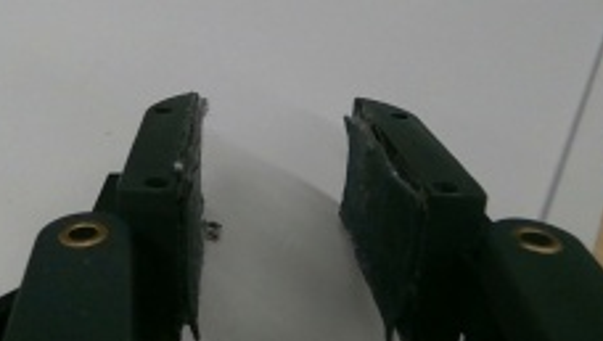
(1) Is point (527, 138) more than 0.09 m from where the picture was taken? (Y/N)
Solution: Y
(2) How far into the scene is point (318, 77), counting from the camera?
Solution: roughly 0.142 m
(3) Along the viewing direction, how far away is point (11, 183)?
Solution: roughly 0.111 m
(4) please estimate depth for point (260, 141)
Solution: roughly 0.128 m
